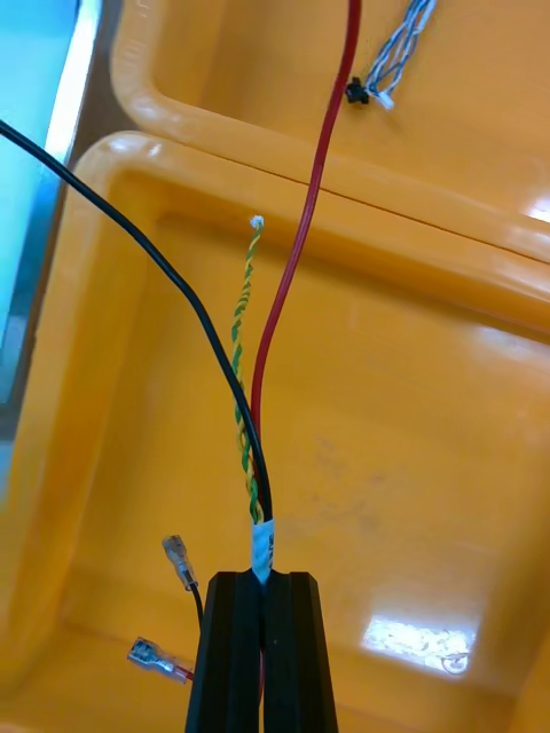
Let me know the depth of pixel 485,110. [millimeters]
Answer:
232 mm or so.
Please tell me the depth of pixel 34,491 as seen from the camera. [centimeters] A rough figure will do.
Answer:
20 cm from the camera.
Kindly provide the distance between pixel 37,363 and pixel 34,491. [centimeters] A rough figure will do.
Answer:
~6 cm
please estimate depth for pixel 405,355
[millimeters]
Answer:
About 255 mm.
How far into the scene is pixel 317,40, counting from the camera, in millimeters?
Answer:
Pixel 317,40 sits about 229 mm away.
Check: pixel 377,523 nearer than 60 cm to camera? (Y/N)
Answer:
Y
